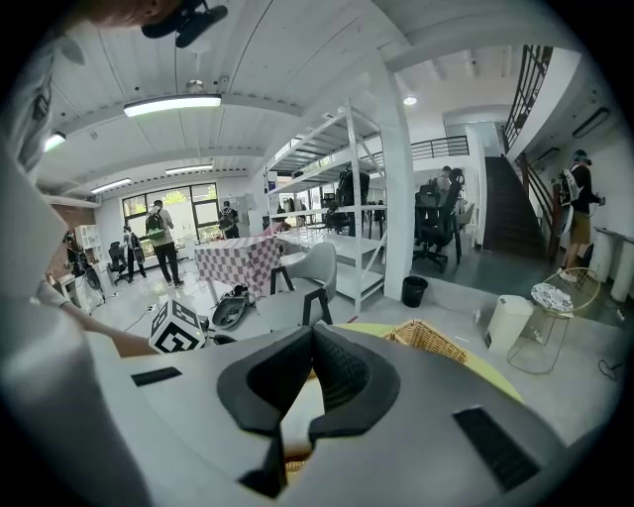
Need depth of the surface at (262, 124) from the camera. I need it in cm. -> 231.9 centimetres
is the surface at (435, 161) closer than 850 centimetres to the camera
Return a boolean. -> True
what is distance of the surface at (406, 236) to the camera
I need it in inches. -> 51.3 inches
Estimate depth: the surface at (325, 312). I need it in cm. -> 78.0 centimetres
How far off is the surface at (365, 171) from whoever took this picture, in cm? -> 151.7 centimetres
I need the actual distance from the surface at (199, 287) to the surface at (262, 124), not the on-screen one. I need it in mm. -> 3266 millimetres
